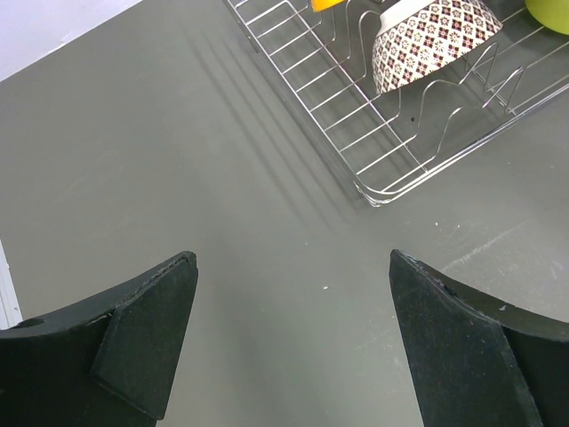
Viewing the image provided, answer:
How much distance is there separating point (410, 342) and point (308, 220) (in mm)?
255

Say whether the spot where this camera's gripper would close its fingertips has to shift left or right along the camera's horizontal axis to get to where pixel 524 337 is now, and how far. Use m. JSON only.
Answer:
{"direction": "right", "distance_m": 0.041}

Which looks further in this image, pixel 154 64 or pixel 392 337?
pixel 154 64

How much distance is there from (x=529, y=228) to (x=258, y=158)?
0.949 feet

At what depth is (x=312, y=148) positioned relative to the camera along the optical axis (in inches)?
15.45

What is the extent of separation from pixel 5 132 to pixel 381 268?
52.0 cm

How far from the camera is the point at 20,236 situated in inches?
16.58

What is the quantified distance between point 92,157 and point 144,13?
0.221 metres

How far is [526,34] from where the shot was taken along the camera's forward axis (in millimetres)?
391

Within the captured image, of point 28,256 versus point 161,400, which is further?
point 28,256

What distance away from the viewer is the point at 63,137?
1.476 feet

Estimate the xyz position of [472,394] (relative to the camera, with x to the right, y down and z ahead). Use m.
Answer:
(0.042, 0.041, 0.079)

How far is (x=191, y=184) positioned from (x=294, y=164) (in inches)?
4.81

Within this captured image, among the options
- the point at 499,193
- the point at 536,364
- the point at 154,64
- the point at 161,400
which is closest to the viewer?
the point at 536,364

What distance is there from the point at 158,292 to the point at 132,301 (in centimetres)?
1.7

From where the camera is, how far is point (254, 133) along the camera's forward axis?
40.8 centimetres

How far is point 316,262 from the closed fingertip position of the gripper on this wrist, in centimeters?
21.4

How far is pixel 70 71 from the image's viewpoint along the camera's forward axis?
478 millimetres

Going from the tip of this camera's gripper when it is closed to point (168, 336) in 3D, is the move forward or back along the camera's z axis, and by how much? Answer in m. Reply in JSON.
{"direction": "back", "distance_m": 0.034}

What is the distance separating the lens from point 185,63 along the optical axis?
1.478 feet

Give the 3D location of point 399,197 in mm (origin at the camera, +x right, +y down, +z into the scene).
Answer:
(116, -18, 365)

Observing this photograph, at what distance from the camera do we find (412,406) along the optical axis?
314 mm

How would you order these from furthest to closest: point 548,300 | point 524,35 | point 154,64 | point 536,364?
1. point 154,64
2. point 524,35
3. point 548,300
4. point 536,364

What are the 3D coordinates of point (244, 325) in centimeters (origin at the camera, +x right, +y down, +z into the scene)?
(-4.5, 11.3, 35.4)

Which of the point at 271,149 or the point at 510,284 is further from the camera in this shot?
the point at 271,149

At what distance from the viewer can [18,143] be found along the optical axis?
1.505 feet

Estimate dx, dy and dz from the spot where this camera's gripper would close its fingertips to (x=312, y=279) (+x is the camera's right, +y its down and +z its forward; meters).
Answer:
(0.023, 0.048, 0.207)
